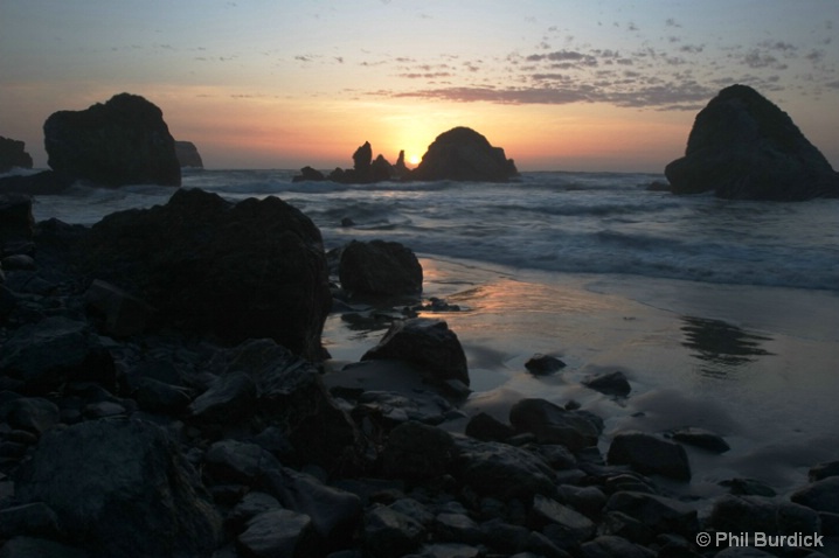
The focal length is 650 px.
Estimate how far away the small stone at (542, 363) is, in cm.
534.4
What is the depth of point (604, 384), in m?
4.89
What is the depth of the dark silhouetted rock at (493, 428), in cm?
378.9
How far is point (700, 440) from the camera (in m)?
3.91
